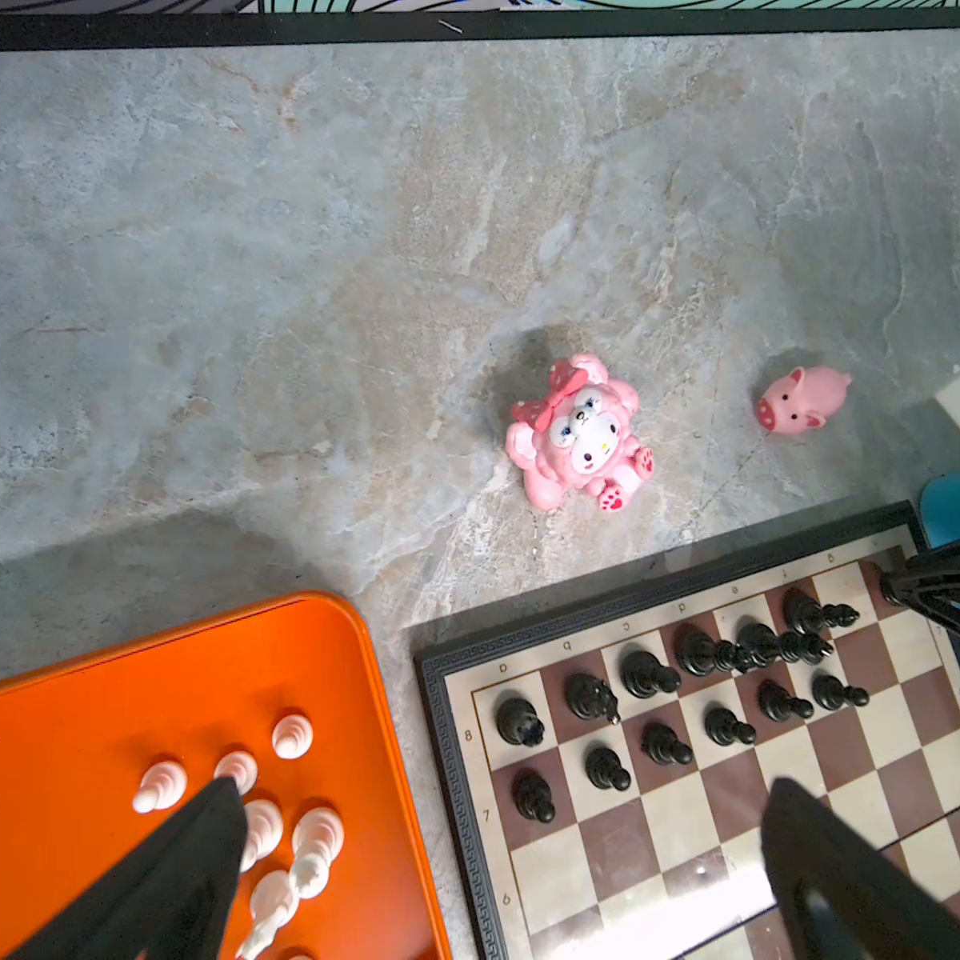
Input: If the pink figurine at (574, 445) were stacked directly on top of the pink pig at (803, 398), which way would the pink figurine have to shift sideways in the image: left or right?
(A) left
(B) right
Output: B
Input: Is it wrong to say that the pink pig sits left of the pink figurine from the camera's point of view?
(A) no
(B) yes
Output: B
